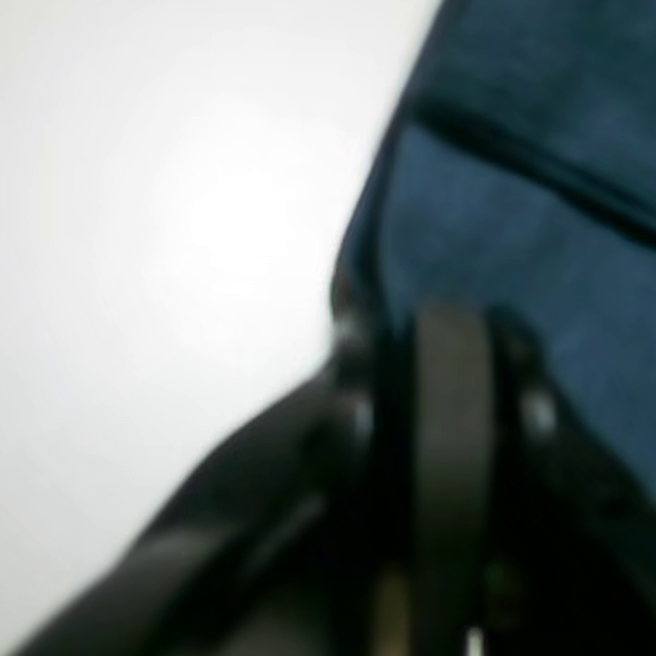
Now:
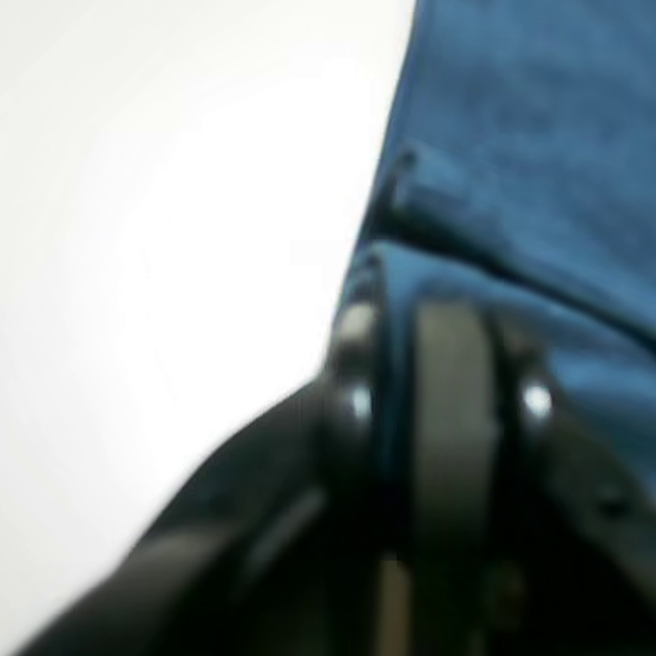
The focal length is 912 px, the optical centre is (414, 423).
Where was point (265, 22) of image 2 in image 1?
out of view
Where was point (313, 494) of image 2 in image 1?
on the gripper
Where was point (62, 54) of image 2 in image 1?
out of view
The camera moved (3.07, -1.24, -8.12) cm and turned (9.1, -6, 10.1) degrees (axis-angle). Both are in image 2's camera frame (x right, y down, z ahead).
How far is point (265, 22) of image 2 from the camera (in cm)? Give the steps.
In image 1: out of view, so can't triangulate
Depth ≈ 25.1 cm
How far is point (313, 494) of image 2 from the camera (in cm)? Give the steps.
In image 1: it moves with the camera, so can't triangulate
Depth ≈ 9.0 cm
